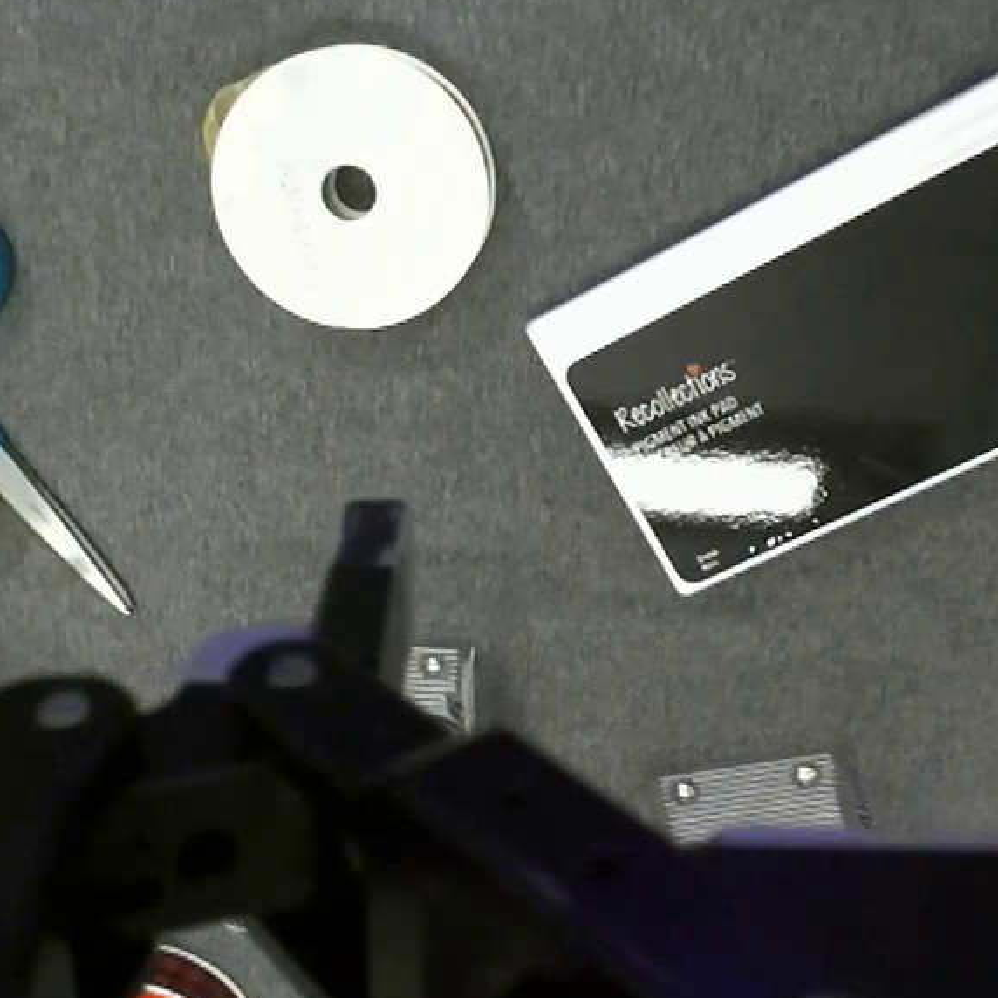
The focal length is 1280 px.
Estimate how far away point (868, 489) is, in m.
0.482
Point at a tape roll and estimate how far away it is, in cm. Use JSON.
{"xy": [344, 142], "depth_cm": 44.7}
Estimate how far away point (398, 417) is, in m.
0.502
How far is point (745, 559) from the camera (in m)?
0.496
